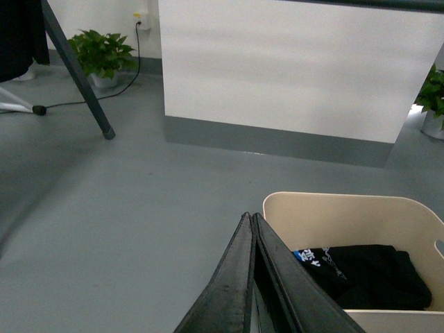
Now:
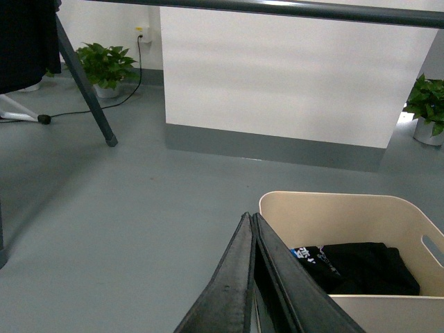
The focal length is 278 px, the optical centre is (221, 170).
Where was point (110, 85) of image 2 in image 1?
[108, 75]
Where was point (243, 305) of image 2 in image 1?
on the gripper
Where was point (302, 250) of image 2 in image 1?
[307, 252]
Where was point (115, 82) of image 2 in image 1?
[113, 72]
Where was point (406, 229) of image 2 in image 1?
[417, 233]
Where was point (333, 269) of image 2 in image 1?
[339, 272]
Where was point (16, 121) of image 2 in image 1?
[10, 111]
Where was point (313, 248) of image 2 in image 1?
[318, 250]
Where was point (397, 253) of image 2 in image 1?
[407, 257]
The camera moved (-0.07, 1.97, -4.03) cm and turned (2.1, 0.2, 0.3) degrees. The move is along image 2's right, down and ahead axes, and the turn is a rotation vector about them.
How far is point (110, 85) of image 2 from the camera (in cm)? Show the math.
In image 1: (108, 75)
Lens distortion: small
Corrected for the turn = (108, 75) rotated by (-2.1, -0.2, -0.3) degrees = (108, 87)
Disparity in x = 108 - 110 = -2 px, too small to triangulate
Estimated depth ≈ 153.7 cm
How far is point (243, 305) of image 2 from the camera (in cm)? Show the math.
In image 1: it moves with the camera, so can't triangulate
Estimated depth ≈ 6.0 cm
